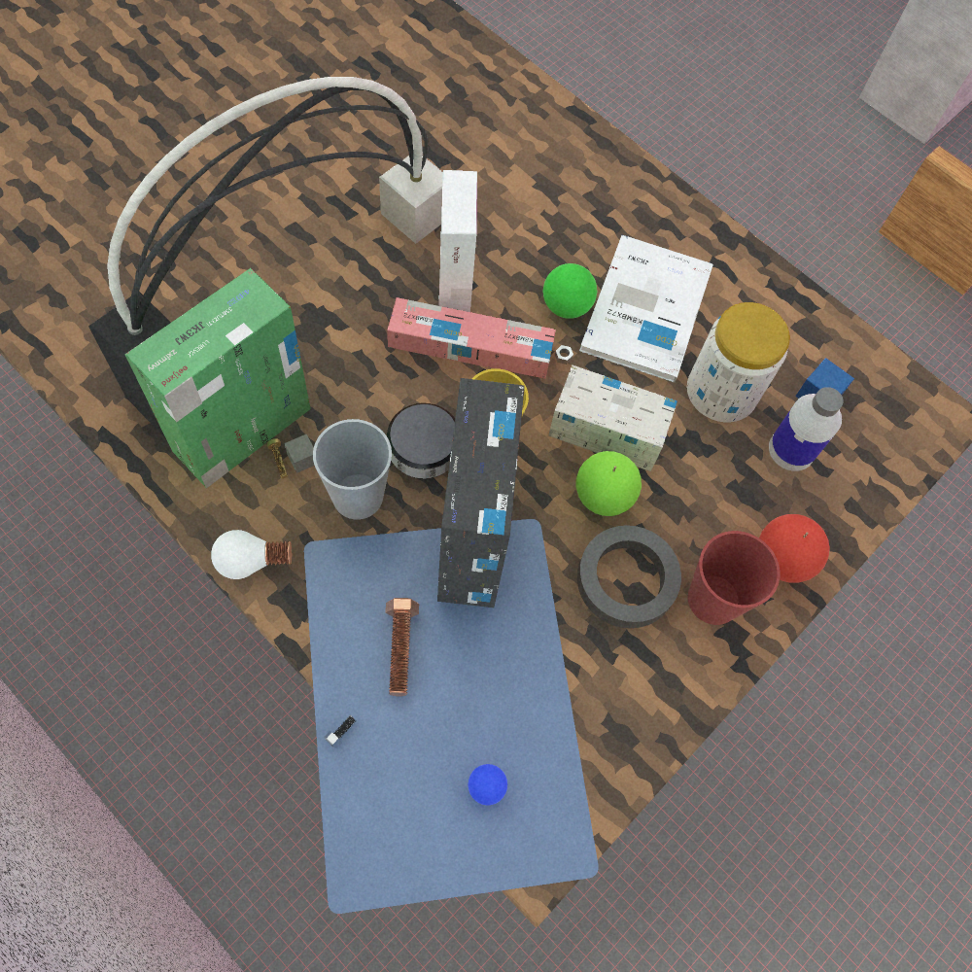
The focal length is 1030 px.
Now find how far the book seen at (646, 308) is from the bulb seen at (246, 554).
Best guess: 0.58 meters.
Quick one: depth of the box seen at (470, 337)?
The camera is 1.23 meters from the box seen at (470, 337).
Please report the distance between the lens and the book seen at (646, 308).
Close to 1.30 meters.
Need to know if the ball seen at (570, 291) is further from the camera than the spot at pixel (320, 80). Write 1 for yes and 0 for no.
1
